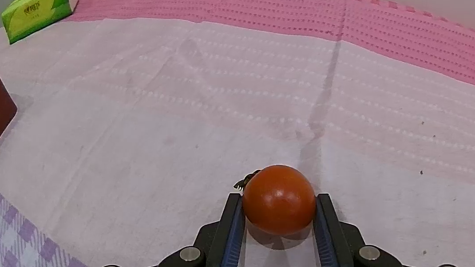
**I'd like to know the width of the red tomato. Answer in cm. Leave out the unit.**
3.0

